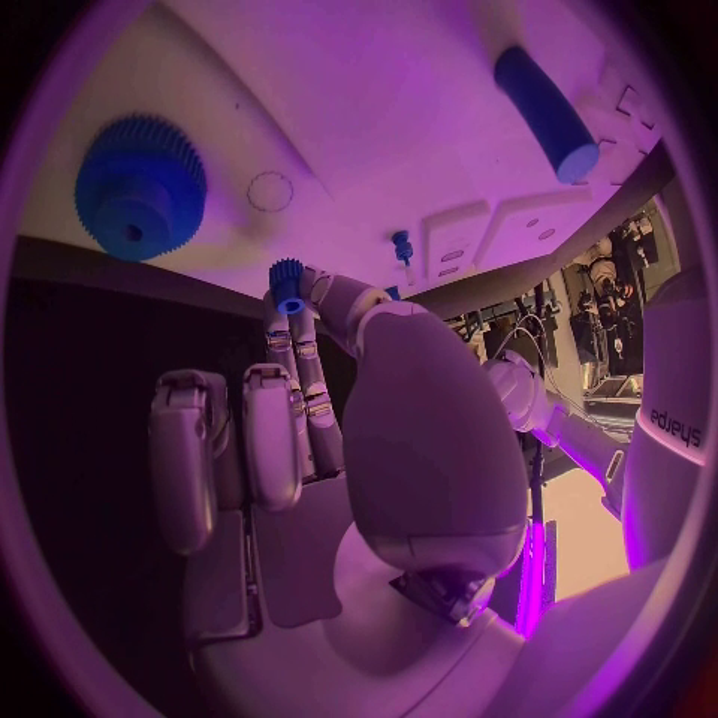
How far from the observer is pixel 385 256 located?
176 mm

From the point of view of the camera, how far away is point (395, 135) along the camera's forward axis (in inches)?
2.49

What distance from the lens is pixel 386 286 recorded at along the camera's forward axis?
0.797 ft

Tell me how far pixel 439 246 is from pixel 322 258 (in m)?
0.101

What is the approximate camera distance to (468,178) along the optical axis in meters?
0.094

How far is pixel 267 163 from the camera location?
68 millimetres

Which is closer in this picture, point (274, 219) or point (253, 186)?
point (253, 186)

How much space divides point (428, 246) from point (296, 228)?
4.28 inches

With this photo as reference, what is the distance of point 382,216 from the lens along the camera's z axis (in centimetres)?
12.3

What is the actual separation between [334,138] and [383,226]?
80 mm

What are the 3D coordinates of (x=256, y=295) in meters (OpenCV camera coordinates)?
(-0.095, -0.050, 0.183)

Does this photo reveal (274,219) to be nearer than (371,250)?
Yes

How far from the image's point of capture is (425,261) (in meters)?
0.190

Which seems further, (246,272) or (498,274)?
(498,274)

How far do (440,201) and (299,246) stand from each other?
10.2cm

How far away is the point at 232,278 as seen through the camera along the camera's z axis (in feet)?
0.474

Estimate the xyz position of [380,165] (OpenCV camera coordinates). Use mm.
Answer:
(13, -73, 78)
